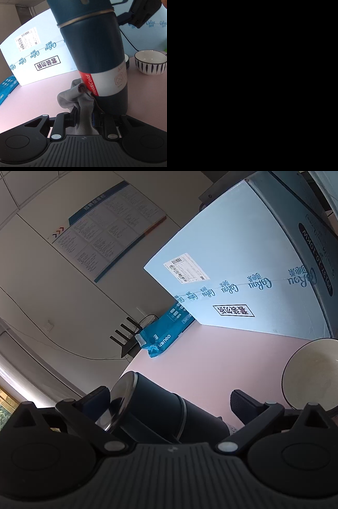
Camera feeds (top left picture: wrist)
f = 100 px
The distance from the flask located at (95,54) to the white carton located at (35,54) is 366 mm.
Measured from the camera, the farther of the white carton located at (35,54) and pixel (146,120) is the white carton located at (35,54).
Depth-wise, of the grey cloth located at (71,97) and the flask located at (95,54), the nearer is the flask.
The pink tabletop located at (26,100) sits 331 mm from the camera.
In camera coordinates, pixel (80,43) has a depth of 83 mm.
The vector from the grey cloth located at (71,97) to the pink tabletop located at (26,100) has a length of 300 mm.
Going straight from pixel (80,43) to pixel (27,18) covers 3992 mm.
